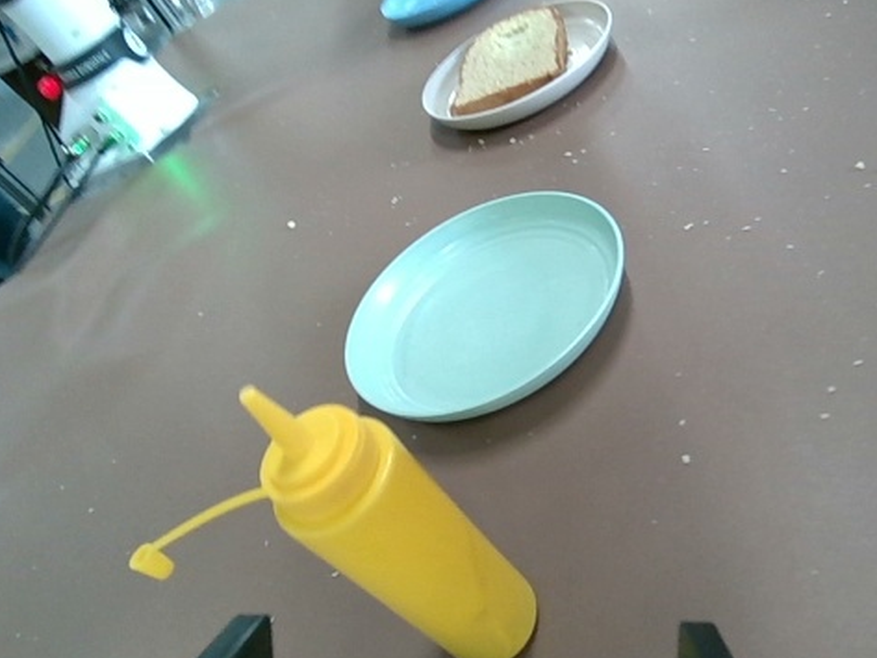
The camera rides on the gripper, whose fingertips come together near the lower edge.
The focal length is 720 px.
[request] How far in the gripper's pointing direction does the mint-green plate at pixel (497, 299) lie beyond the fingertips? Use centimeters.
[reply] 33.5 centimeters from the fingertips.
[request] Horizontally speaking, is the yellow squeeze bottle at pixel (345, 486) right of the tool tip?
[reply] no
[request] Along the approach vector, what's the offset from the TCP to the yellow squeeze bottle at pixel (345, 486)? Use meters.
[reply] Around 0.064 meters forward.
